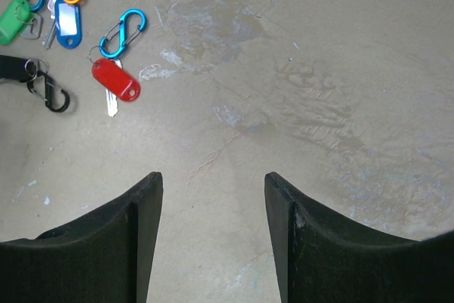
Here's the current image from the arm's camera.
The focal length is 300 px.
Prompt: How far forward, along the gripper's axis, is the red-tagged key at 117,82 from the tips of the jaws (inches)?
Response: For the fingertips to be even with the red-tagged key at 117,82, the arm must advance 5.1 inches.

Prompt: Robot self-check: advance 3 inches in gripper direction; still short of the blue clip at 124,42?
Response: Yes.

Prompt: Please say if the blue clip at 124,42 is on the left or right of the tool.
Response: Aligning the TCP with the blue clip at 124,42 requires a shift to the left.

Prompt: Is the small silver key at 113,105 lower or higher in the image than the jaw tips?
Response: In the image, the small silver key at 113,105 appears higher than the jaw tips.

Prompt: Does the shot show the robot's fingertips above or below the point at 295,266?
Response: In the shot, the robot's fingertips are above the point at 295,266.

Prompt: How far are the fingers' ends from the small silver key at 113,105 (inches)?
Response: Straight-line range from the fingertips to the small silver key at 113,105: 6.3 inches.

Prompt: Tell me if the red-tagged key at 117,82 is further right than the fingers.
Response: No.

